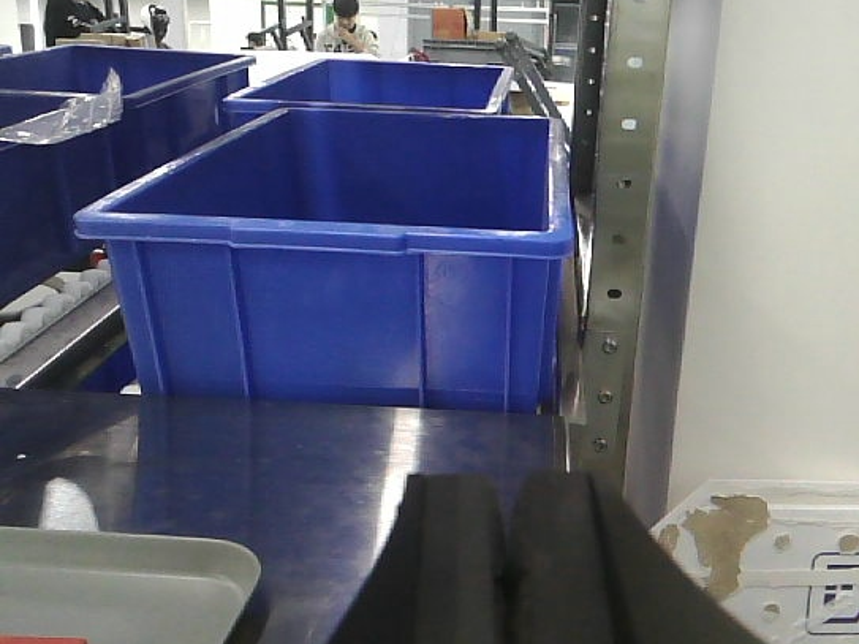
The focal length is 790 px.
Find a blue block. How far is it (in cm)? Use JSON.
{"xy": [370, 265], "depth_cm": 54.7}
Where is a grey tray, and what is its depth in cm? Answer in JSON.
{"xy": [155, 602], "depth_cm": 34.5}
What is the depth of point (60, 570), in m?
0.364
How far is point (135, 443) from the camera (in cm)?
49.8
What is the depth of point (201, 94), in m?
1.190
